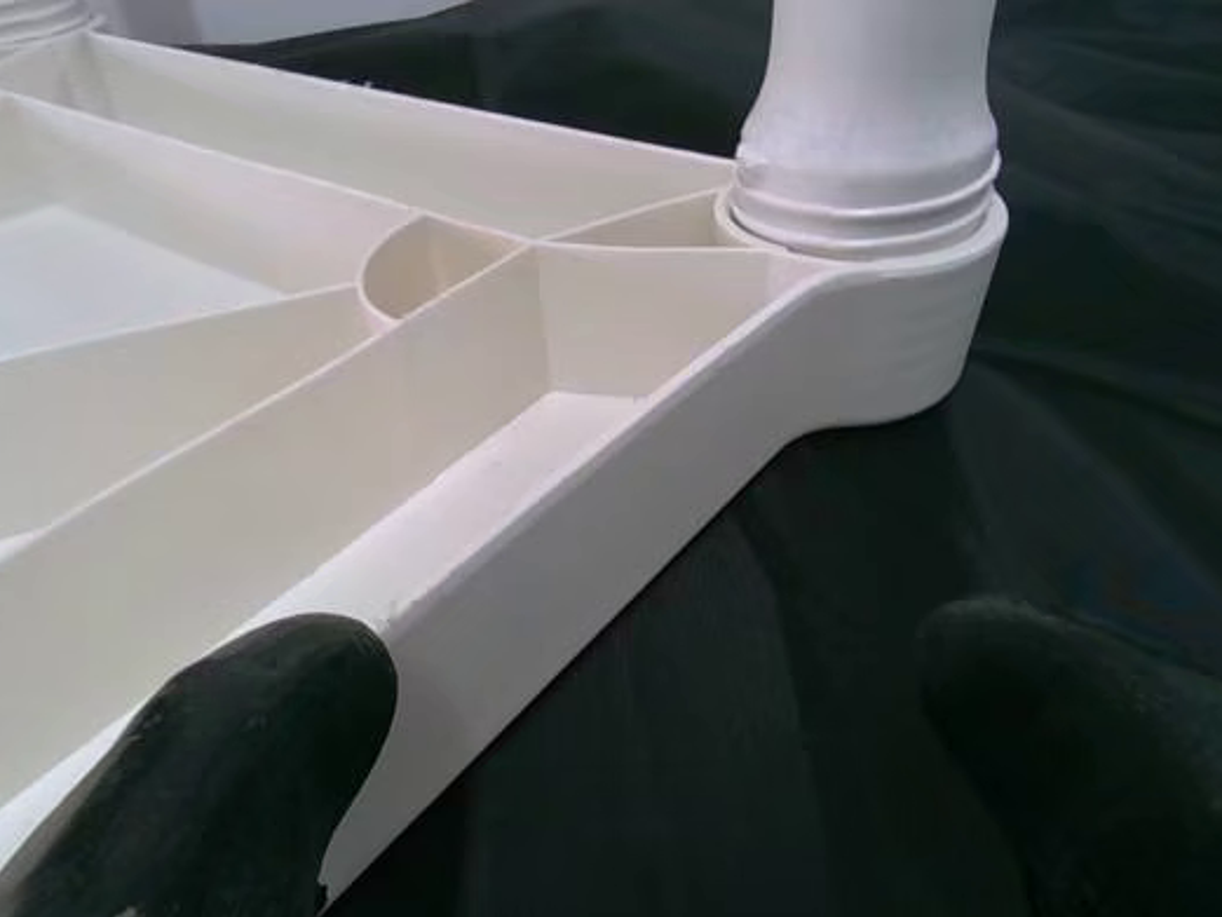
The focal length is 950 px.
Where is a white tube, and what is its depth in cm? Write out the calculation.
Pixel: (871, 146)
Edge pixels: (744, 130), (995, 130)
Apparent size = 995 − 744 = 251 px
True size ≈ 4.3 cm
Distance from the camera = focal length × true size ÷ apparent size = 950 × 4.3 ÷ 251 = 16.3 cm
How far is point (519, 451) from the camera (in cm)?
18.8
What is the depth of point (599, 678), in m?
0.151
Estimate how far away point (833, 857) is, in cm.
12.6
